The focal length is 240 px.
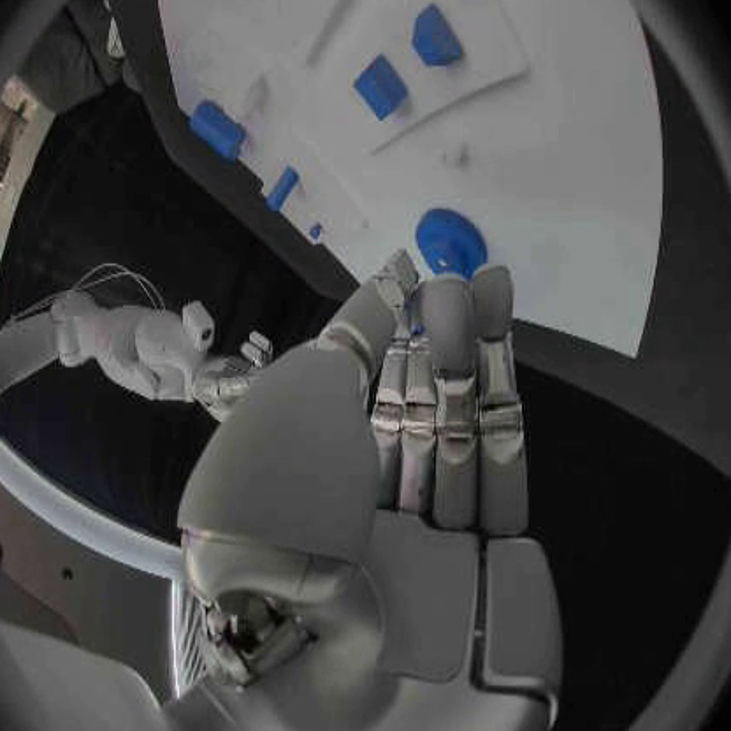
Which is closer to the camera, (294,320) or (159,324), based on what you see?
(159,324)

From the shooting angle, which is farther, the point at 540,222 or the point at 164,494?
the point at 164,494

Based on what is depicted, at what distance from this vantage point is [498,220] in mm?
134

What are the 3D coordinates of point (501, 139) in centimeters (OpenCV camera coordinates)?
(7.0, -9.1, 9.0)

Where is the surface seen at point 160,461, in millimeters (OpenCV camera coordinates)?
(-1260, 477, 1093)

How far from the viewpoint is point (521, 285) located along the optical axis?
0.544 feet

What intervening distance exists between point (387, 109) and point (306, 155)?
128mm

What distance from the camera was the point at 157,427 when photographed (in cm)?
104.4

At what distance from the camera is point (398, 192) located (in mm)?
173

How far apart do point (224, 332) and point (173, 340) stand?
894 millimetres

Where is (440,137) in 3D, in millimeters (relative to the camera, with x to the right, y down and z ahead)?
(45, -105, 111)

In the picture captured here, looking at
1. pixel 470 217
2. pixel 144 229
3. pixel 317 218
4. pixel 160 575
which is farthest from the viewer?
pixel 160 575

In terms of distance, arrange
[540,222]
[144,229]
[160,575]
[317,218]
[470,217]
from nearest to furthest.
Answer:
[540,222] → [470,217] → [317,218] → [144,229] → [160,575]

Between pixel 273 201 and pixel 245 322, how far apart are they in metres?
1.049

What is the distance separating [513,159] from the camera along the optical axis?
9.3cm

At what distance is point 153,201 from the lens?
2.053 feet

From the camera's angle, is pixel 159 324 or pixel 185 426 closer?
pixel 159 324

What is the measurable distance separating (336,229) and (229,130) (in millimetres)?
159

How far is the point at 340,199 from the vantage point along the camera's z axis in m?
0.221

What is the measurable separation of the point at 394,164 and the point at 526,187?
0.090 meters

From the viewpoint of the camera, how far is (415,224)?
0.635 ft

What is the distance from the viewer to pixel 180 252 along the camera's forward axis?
0.737 meters

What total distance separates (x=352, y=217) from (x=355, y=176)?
5.8 centimetres
